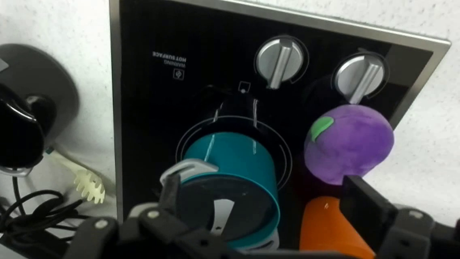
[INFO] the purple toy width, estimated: 81 mm
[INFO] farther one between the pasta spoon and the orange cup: the pasta spoon
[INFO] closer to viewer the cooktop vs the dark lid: the dark lid
